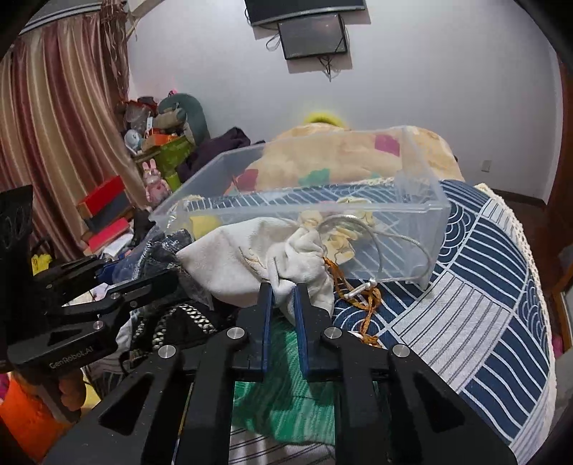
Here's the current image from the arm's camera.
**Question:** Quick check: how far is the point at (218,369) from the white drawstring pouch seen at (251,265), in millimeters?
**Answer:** Approximately 72 mm

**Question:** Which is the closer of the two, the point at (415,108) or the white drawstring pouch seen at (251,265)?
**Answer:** The white drawstring pouch seen at (251,265)

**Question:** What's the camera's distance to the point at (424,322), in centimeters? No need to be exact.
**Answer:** Approximately 12 cm

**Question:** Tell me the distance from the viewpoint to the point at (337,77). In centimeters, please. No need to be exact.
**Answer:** Approximately 111 cm

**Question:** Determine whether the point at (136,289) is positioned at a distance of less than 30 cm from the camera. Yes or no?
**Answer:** Yes

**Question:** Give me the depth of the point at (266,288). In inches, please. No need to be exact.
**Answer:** Approximately 4 in

